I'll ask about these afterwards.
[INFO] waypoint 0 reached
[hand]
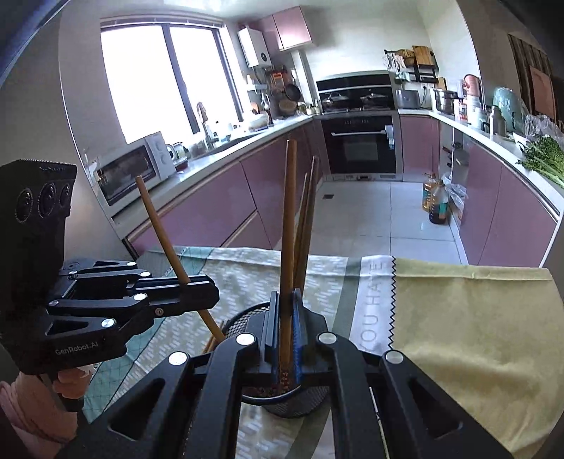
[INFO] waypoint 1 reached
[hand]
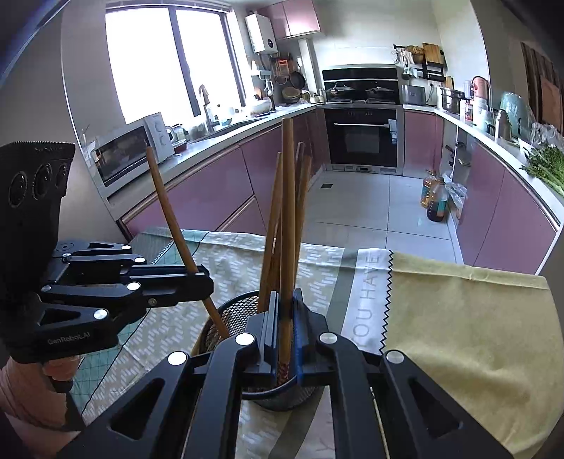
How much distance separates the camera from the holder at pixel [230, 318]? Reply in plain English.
Estimated at 0.17 m.
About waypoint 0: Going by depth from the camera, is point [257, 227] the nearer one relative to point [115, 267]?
No.
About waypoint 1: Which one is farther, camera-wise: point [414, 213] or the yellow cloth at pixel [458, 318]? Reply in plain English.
It's point [414, 213].
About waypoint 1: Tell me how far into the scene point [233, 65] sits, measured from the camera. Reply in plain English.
I'd estimate 1.64 m.
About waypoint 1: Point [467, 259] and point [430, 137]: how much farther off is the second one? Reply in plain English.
Roughly 0.70 m.
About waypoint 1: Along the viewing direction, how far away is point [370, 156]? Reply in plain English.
The camera is 2.03 m from point [370, 156].
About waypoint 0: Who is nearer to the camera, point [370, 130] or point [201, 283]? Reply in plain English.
Point [201, 283], it seems.
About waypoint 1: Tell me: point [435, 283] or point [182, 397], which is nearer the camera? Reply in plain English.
Point [182, 397] is nearer.
